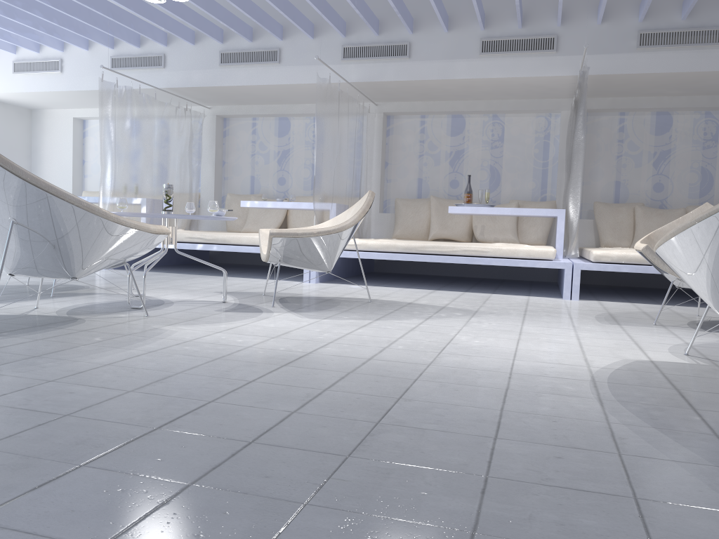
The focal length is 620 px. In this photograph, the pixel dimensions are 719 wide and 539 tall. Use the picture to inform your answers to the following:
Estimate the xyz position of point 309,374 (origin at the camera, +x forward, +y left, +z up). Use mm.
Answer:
(2071, 167, -349)

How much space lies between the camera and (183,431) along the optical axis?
57.3 inches

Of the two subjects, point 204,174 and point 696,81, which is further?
point 204,174

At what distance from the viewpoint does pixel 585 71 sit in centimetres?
486

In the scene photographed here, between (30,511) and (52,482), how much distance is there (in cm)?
12

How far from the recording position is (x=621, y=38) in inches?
223

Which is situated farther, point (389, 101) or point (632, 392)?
point (389, 101)

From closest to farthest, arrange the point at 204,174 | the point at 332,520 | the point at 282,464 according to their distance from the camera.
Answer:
1. the point at 332,520
2. the point at 282,464
3. the point at 204,174

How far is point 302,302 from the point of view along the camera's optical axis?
4.06 metres

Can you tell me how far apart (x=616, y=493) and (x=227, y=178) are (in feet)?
24.6

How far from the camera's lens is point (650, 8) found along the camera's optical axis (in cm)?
558

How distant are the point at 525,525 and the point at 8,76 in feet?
27.8

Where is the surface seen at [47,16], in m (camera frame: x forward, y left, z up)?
(6.20, 3.11, 2.52)

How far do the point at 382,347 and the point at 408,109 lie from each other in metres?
5.16

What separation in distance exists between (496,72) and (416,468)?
5368mm

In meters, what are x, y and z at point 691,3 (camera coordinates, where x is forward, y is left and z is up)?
(5.15, -2.74, 2.20)

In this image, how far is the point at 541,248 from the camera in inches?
199

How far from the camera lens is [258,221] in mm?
7581

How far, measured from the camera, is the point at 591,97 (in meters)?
6.67

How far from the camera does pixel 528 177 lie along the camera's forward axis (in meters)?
7.10

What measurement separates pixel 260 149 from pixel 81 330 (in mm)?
5582

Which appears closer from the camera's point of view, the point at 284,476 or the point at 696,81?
the point at 284,476

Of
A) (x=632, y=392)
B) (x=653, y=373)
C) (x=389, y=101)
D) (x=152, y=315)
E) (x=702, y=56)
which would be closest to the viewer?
(x=632, y=392)
